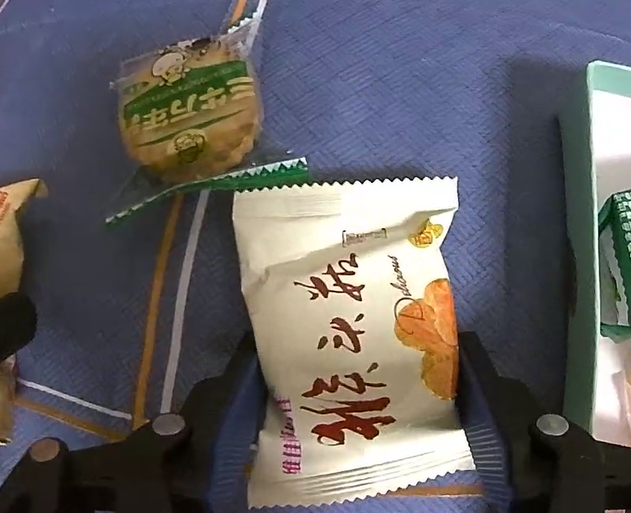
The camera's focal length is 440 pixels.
Is distance camera to the spot at pixel (25, 152) smaller than 120 millimeters? Yes or no?
=> no
If I'm looking through this camera, how far away is the spot at pixel (389, 435)? No need to be exact.
=> 100 millimeters
Is it the spot at pixel (477, 98) or the spot at pixel (237, 413) that's closer to the camera?
=> the spot at pixel (237, 413)
